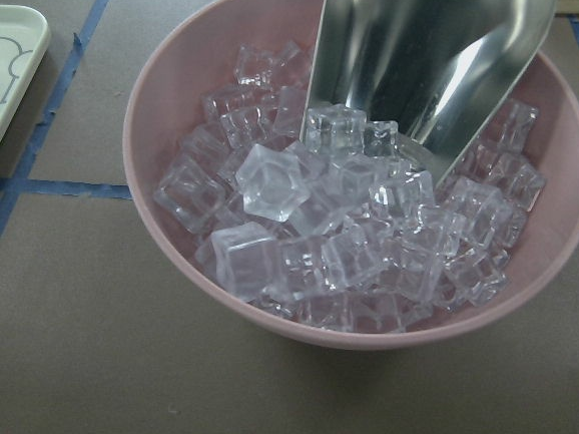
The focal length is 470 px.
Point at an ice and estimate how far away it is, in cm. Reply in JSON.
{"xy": [335, 128], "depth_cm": 23.1}
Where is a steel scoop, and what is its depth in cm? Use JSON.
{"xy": [428, 36], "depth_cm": 22.6}
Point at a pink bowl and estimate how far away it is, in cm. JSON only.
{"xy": [270, 13], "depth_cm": 26.2}
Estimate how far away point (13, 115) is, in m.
0.316
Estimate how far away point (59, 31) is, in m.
0.362
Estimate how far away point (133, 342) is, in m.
0.244
